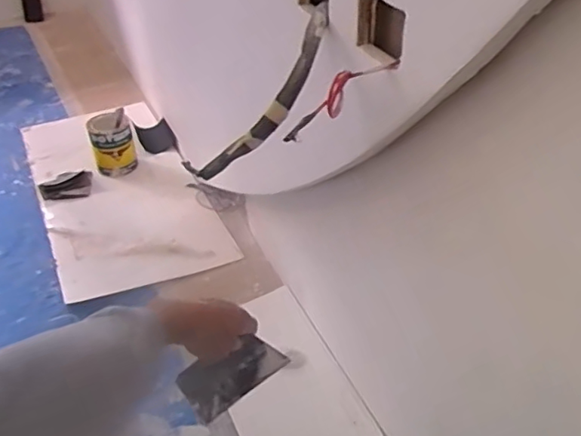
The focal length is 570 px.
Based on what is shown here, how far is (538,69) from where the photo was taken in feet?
1.376

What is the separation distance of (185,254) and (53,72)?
1.192 metres

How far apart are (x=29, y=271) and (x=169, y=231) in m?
0.326

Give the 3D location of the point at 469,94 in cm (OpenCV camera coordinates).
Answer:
(15.4, -10.6, 48.7)

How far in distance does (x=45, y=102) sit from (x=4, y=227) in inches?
28.27

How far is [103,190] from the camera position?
1.492 m

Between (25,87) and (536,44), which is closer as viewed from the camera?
(536,44)

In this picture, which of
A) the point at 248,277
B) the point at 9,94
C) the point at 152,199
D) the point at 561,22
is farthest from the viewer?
the point at 9,94

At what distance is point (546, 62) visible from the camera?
41.1cm

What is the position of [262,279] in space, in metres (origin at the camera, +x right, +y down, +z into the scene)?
(-0.060, 0.130, 1.199)

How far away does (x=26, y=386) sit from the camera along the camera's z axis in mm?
457

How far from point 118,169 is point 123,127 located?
12.0 cm

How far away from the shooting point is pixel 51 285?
1211 mm

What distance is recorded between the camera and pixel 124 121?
1467mm

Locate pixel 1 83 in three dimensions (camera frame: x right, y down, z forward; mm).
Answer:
(-1048, -489, 2061)

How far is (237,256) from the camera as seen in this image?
1.267m

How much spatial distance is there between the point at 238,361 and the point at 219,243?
0.609 metres

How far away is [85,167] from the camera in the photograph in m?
1.517

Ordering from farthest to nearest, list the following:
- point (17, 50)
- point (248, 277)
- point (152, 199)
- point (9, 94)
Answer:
point (17, 50), point (9, 94), point (152, 199), point (248, 277)

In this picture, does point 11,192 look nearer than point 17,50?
Yes

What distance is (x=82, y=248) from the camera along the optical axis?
1287 millimetres

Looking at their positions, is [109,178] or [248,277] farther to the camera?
[109,178]

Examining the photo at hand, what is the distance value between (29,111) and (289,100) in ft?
5.209
